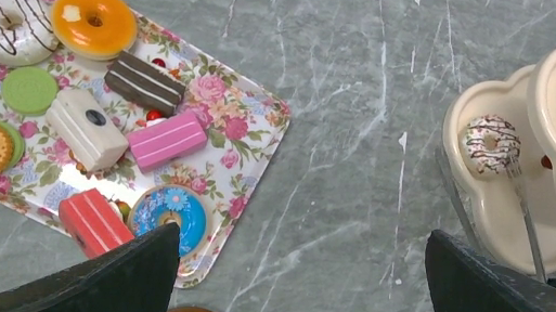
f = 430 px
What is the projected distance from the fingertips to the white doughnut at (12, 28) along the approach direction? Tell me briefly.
The white doughnut at (12, 28): 9.8 inches.

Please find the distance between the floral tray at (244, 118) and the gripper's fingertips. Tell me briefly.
approx 12.3 inches

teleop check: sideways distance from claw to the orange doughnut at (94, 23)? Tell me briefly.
8.3 inches to the left, approximately.

